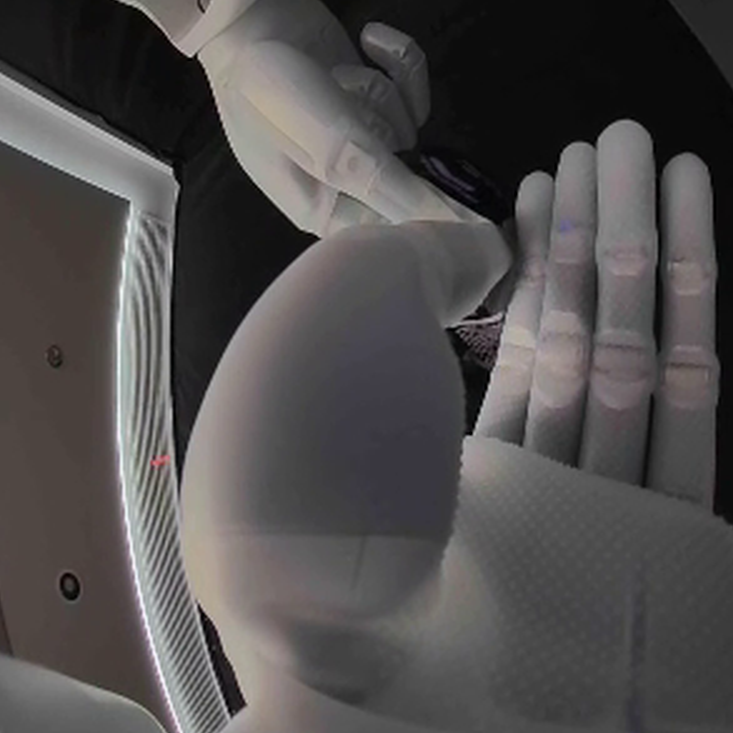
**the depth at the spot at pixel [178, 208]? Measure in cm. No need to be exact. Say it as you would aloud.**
One hundred forty-one centimetres.

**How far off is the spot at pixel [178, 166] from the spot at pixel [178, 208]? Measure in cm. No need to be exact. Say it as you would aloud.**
Twenty centimetres.

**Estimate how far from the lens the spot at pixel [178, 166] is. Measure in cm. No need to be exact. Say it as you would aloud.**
One hundred forty-five centimetres.

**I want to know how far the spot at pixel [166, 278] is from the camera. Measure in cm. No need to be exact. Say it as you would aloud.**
One hundred thirty-eight centimetres.

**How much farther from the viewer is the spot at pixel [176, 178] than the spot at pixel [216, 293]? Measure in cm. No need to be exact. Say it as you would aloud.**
Thirty-two centimetres.

